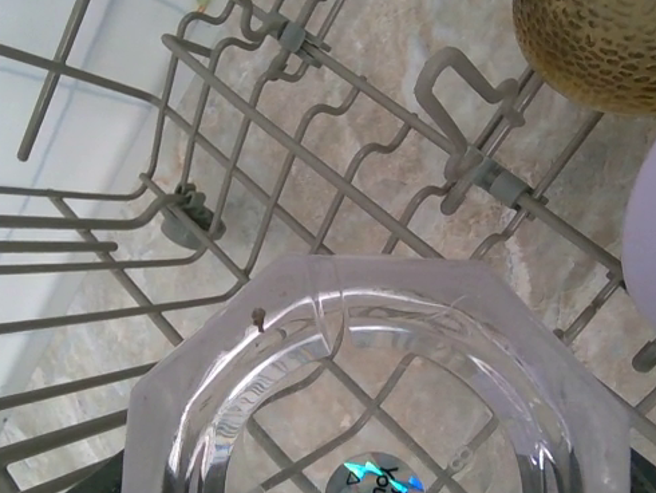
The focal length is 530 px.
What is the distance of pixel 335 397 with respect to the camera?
28.3 cm

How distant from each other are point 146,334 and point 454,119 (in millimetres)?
239

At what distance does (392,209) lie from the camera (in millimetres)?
251

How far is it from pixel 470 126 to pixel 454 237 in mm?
50

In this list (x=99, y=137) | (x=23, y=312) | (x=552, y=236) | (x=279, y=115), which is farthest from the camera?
(x=23, y=312)

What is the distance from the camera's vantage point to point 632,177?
0.194m

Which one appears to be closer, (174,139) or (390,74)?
(390,74)

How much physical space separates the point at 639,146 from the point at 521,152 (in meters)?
0.045

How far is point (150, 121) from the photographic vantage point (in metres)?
0.368

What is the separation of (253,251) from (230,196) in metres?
0.036

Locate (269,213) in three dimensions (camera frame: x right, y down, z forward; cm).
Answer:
(-3.2, -1.8, 29.3)

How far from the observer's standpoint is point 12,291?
1.360 ft

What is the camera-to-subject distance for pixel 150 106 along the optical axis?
37.1 centimetres

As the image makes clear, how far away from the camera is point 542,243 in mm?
213

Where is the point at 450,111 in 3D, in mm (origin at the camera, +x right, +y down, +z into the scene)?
(56, -61, 236)

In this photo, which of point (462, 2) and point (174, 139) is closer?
point (462, 2)

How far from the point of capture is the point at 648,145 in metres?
0.191

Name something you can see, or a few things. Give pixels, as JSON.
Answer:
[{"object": "clear cup", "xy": [379, 465]}]
